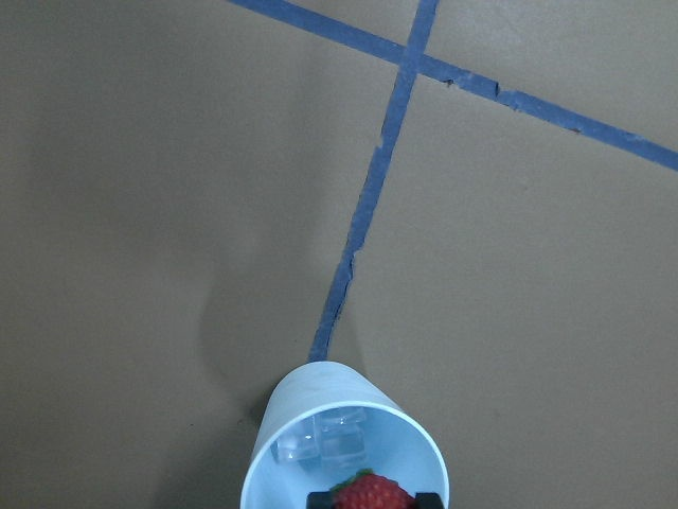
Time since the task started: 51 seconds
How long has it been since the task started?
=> It has been 51 seconds since the task started.
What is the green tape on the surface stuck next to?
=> The tape is blue, not green.
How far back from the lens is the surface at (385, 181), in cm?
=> 25.4 centimetres
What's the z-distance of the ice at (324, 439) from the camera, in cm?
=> 25.7 centimetres
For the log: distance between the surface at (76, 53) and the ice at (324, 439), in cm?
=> 22.3 centimetres
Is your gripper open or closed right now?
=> My gripper is partly open, with its fingertips apart around a red object.
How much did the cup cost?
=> I can't tell from the photo.
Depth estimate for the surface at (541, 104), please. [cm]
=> 26.2 centimetres
